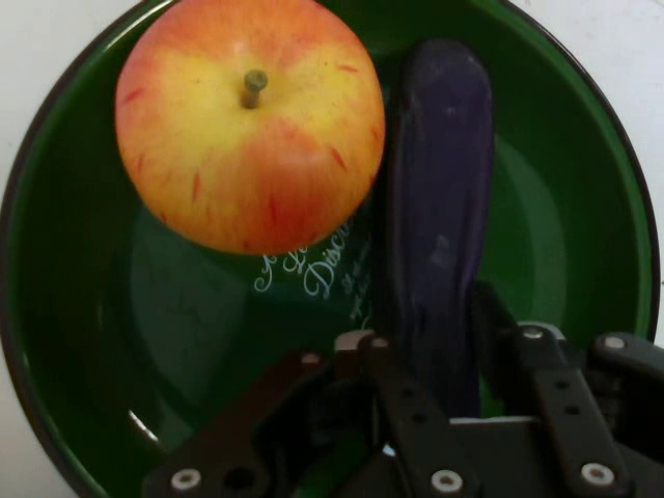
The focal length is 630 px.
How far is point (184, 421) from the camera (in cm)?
23.0
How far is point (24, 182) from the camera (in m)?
0.213
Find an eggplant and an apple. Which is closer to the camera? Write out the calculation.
Eggplant: at (437, 187), depth ≈ 19.9 cm
Apple: at (249, 125), depth ≈ 17.0 cm
Comparison: 17.0 < 19.9
Closer to the camera: apple
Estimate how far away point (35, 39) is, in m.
0.255
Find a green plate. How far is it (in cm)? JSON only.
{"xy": [581, 259], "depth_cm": 23.5}
